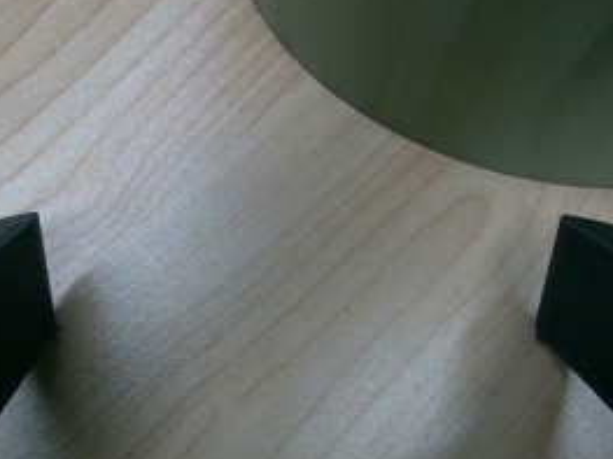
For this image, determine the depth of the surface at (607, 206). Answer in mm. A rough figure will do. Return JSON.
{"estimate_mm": 113}

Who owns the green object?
Can't tell from the photo.

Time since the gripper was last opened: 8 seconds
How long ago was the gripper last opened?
The gripper was last opened 8 seconds ago.

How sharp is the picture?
Slightly soft and grainy.

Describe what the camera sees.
A light surface with a wood-grain pattern fills most of the view. Part of a smooth, dull green object with a curved edge is at the top right, and a black gripper finger shows at each side.

